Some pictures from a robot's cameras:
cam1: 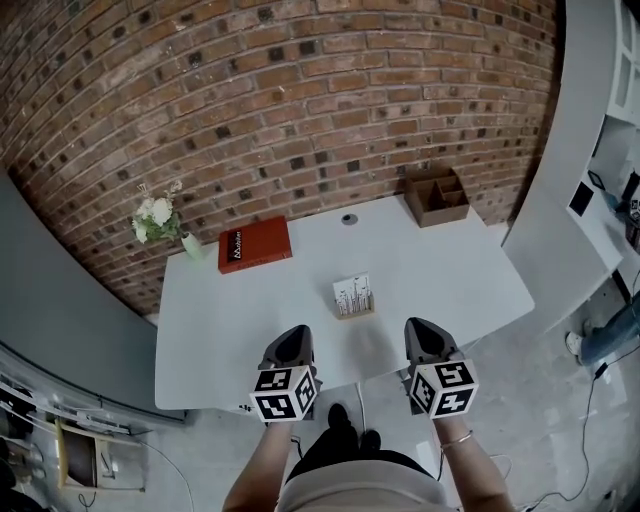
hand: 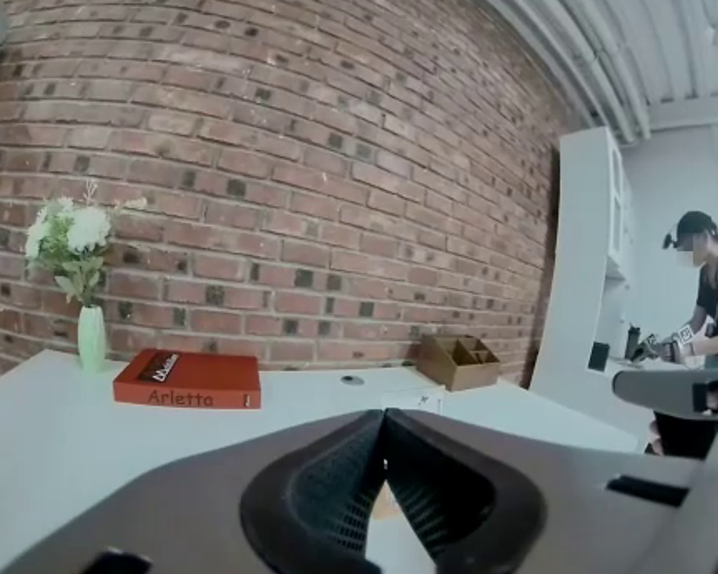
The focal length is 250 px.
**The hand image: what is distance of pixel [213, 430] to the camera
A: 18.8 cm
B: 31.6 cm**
B

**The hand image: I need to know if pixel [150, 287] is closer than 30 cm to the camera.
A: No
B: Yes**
A

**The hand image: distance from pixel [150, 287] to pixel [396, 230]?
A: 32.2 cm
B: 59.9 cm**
B

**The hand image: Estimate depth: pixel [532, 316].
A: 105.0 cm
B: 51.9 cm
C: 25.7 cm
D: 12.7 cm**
A

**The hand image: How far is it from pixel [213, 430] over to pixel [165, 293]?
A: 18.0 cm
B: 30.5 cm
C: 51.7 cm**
B

